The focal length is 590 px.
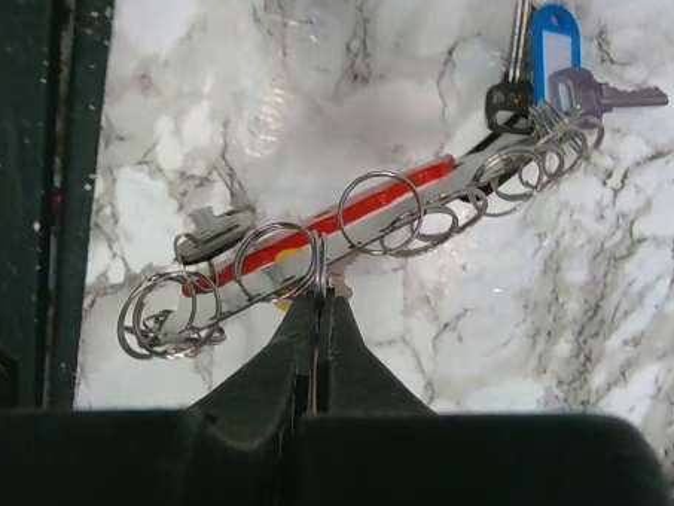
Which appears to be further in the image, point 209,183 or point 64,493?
point 209,183

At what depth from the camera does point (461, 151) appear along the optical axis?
0.828 ft

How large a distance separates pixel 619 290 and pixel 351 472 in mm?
266

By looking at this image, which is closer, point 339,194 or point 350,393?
point 350,393

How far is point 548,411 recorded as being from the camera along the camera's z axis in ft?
0.98

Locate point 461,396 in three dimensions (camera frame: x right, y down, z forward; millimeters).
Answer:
(66, 75, 308)

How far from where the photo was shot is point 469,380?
30.3cm

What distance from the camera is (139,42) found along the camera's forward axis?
0.26m

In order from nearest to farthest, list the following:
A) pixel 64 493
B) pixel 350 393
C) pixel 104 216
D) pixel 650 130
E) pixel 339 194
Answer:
pixel 64 493 < pixel 350 393 < pixel 650 130 < pixel 339 194 < pixel 104 216

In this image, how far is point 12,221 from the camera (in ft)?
1.04

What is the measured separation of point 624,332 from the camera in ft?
0.90

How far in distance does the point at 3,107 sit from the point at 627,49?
0.945 feet

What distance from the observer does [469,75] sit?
0.781 feet

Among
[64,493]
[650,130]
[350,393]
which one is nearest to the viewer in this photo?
[64,493]

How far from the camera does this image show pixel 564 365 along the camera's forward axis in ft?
0.94

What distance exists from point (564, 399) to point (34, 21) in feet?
1.03

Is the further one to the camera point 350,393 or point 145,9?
point 145,9

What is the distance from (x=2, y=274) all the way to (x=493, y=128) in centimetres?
28.0

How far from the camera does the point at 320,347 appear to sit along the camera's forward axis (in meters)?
0.11

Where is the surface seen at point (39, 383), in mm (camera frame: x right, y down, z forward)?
(-187, 81, 371)

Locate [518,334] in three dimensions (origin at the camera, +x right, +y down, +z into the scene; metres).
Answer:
(0.089, 0.039, 0.285)

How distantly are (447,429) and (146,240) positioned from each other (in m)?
0.29

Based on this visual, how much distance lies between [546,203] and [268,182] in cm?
12.7
